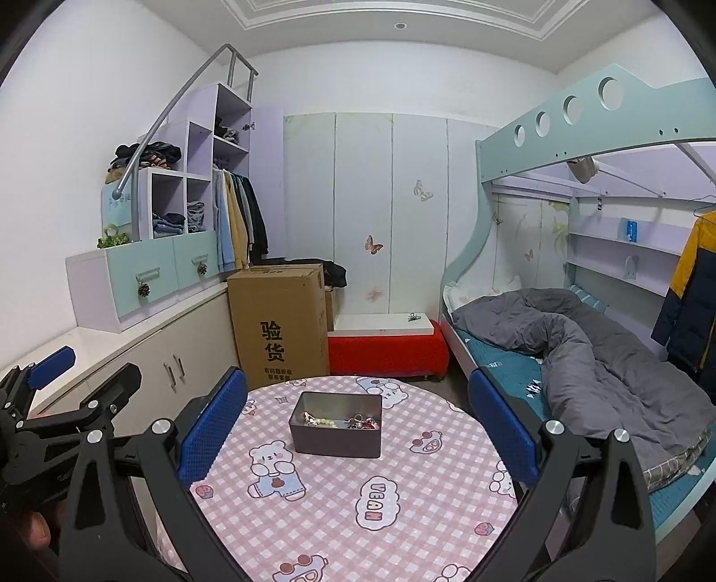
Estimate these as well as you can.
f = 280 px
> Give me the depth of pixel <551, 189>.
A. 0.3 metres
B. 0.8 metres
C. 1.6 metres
C.
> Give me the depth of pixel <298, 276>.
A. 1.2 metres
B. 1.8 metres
A.
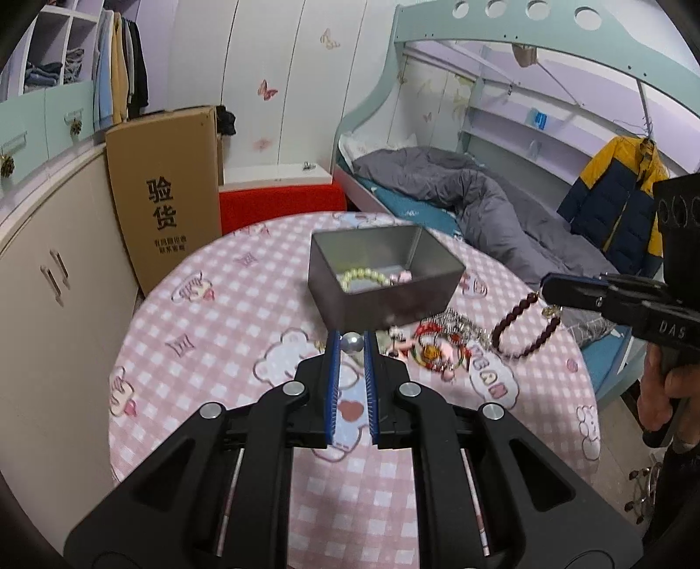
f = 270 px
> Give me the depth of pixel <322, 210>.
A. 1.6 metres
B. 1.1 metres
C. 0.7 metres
A.
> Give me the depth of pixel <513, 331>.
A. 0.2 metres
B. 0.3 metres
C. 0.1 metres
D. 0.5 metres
B.
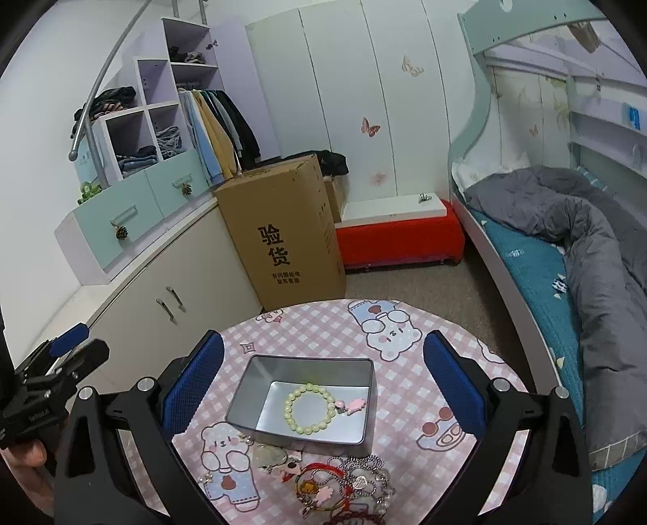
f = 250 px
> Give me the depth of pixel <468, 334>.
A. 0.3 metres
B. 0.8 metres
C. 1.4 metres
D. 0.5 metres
A.
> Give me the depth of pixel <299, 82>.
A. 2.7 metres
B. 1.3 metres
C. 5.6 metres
B.
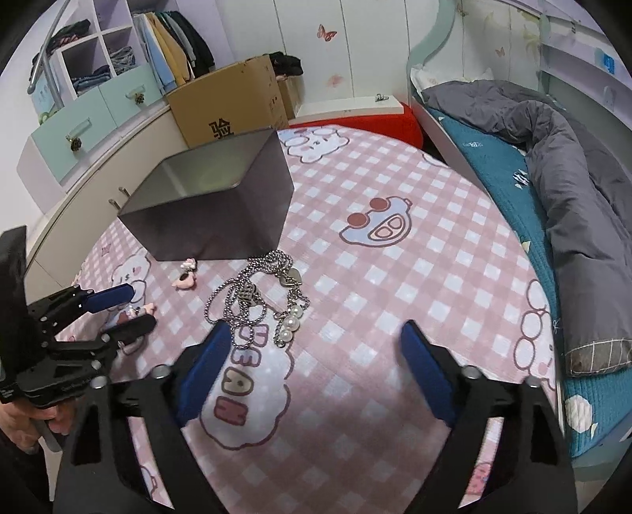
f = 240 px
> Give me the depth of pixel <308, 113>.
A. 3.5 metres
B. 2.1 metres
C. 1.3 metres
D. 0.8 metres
C.
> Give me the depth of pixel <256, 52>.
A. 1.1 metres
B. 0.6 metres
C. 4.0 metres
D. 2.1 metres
A.
